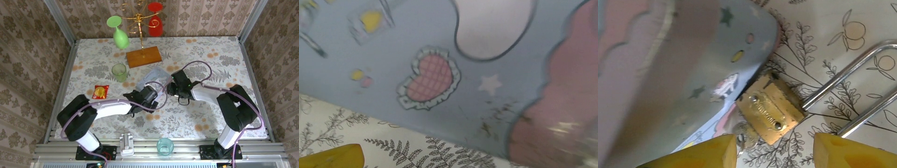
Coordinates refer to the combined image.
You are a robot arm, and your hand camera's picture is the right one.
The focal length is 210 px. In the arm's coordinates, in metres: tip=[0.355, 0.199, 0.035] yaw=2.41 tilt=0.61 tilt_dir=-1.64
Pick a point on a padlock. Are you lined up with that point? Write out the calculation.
Padlock: at (770, 113)
Going straight down, the gripper lands at: (784, 136)
Offset right in the picture: about -0.006 m
Offset up in the picture: about 0.011 m
Picture right, in the arm's axes = (cos(yaw), sin(yaw)) = (cos(2.41), sin(2.41)) = (-0.744, 0.668)
Picture up, in the arm's axes = (-sin(yaw), cos(yaw)) = (-0.668, -0.744)
Move = offset right * picture right + offset up * picture up = -0.006 * (-0.744, 0.668) + 0.011 * (-0.668, -0.744) = (-0.003, -0.012) m
Goal = tip + move = (0.355, 0.199) + (-0.003, -0.012) = (0.352, 0.187) m
Length of the move = sqrt((-0.003)^2 + (-0.012)^2) = 0.012 m
Lined up (within 0.02 m)? 0.012 < 0.02, so yes
